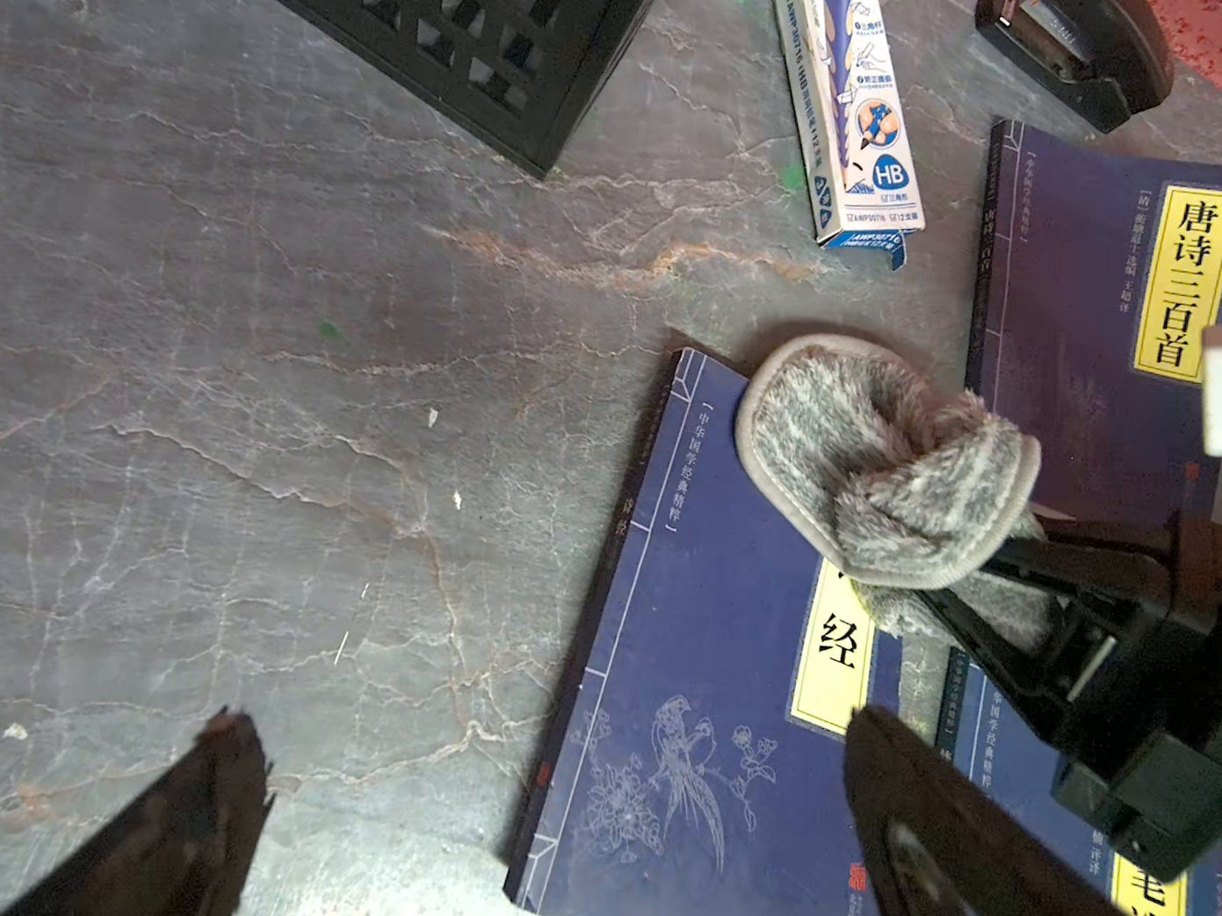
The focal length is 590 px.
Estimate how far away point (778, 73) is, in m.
0.281
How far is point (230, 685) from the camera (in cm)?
18.4
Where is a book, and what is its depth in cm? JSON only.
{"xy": [688, 827], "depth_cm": 20.9}
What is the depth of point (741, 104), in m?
0.272
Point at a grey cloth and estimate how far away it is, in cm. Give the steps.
Pixel: (899, 476)
Edge pixels: (856, 587), (956, 396)
Size in the image = sqrt((956 - 856)**2 + (587 - 396)**2) = 216 px
Actual size ~ 7.7 cm
Distance = focal length * actual size / size in the image = 590 * 7.7 / 216 = 21.0 cm
